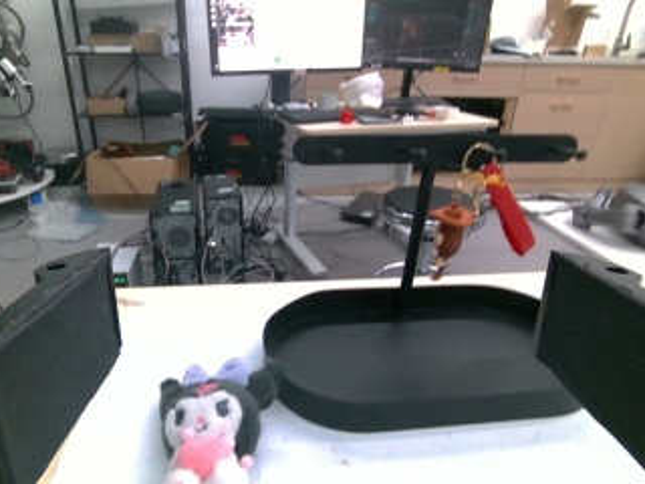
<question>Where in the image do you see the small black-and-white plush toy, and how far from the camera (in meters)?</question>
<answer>(210, 422), 0.26 meters</answer>
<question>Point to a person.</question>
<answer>I'd need a view that shows the person, and this one doesn't.</answer>
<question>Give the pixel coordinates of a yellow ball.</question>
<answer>There isn't a yellow ball in this view.</answer>
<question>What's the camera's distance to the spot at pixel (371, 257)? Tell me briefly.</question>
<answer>2.04 meters.</answer>
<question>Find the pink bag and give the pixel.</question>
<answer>I'd need a view that shows the pink bag, and this one doesn't.</answer>
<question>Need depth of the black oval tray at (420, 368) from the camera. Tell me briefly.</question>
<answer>0.40 meters or so.</answer>
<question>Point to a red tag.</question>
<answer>(508, 210)</answer>
